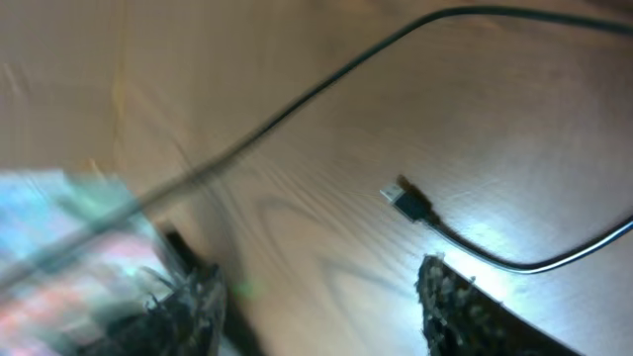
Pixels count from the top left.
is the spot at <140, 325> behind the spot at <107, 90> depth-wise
No.
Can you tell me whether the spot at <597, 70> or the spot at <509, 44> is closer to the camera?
The spot at <597, 70> is in front.
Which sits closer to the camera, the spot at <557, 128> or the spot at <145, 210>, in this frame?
Going with the spot at <557, 128>.
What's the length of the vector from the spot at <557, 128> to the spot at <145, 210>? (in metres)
They're about 0.689 meters apart.
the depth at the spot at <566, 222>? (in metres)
Maybe 0.167 meters.
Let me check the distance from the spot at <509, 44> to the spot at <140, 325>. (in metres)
About 0.213 meters.
